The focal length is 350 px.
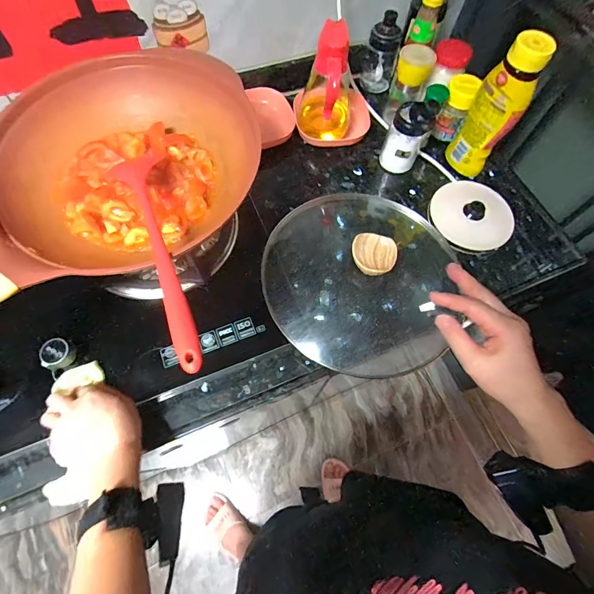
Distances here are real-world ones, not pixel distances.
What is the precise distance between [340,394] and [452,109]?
3.067ft

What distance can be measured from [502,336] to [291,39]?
621 mm

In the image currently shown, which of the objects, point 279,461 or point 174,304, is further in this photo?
point 279,461

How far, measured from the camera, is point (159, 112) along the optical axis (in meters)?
0.52

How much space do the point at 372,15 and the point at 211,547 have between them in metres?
1.40

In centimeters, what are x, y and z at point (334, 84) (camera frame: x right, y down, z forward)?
(5.8, -32.8, 53.8)

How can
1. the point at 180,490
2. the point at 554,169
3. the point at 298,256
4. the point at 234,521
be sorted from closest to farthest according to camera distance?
the point at 180,490 → the point at 298,256 → the point at 554,169 → the point at 234,521

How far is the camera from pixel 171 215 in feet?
1.57

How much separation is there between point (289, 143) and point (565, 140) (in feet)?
2.02

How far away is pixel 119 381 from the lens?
734 mm

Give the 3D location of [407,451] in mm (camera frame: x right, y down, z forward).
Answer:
(382, 536, 1211)

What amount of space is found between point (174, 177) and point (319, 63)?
295 mm

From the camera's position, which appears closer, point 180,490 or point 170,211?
point 180,490

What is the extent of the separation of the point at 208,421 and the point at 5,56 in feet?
1.99

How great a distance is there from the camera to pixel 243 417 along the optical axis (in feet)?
3.90

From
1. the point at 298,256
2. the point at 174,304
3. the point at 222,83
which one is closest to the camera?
the point at 174,304

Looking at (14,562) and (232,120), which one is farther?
(14,562)

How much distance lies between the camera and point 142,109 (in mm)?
518

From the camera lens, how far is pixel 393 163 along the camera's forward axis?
0.63 meters

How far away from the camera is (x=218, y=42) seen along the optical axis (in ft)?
1.97

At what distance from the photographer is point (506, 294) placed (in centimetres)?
59.5

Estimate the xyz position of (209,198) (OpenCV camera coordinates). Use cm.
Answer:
(-12.1, -13.7, 48.5)

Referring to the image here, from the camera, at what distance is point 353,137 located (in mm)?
661
